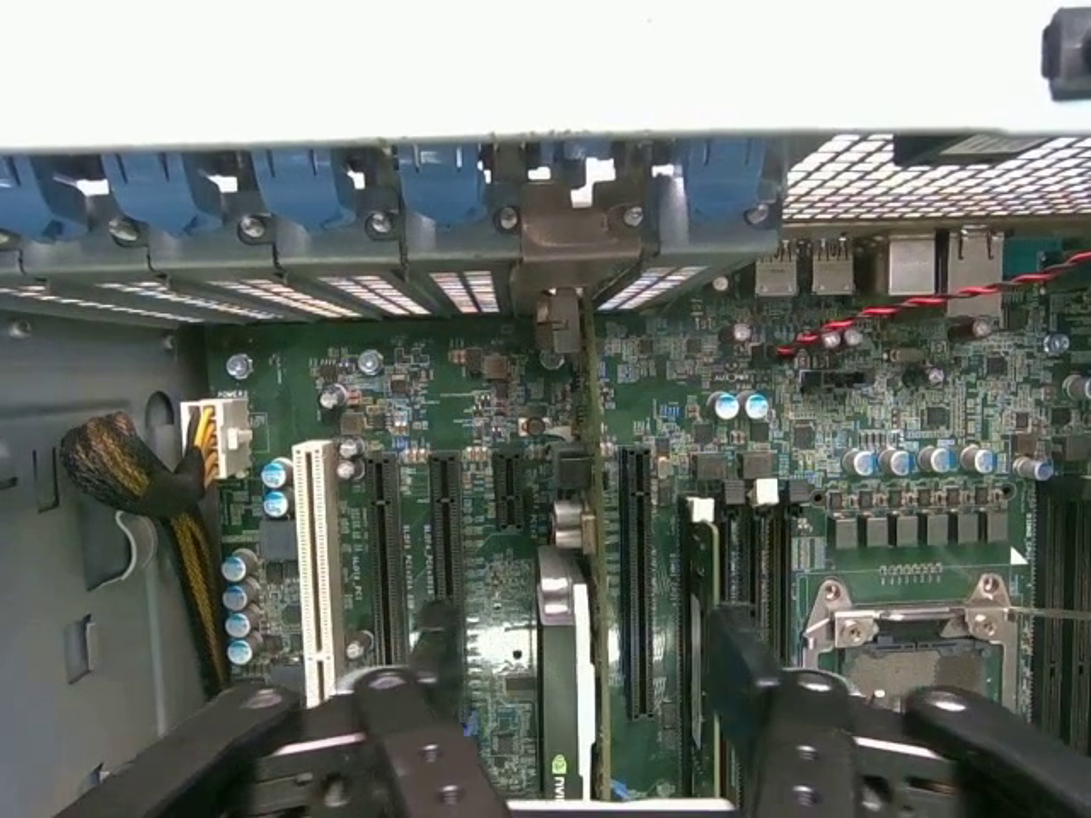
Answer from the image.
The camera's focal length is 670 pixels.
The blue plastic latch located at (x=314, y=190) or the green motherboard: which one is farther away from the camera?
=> The green motherboard
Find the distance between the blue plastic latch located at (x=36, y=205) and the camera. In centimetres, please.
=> 9.4 cm
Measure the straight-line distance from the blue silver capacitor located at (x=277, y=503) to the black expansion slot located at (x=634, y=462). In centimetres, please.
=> 11.4 cm
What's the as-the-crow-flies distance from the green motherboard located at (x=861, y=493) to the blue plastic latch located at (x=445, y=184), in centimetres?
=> 18.7 cm
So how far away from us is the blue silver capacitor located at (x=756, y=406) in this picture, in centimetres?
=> 21.5 cm
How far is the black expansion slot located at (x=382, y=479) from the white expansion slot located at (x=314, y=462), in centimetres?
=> 2.2 cm
